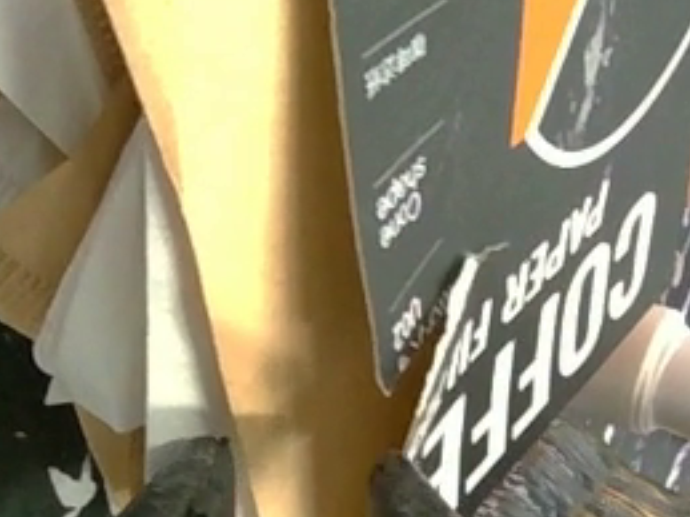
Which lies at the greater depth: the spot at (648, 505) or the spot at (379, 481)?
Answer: spot at (648, 505)
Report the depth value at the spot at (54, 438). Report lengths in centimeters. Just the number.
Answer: 18.4
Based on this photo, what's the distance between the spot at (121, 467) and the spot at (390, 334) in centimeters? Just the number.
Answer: 4.2
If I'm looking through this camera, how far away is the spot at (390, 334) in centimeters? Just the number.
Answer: 14.3
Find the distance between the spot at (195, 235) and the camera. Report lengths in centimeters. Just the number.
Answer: 12.2
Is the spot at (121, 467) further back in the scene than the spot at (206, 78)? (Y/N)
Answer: Y
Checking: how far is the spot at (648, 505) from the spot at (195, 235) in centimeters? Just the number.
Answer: 15.5
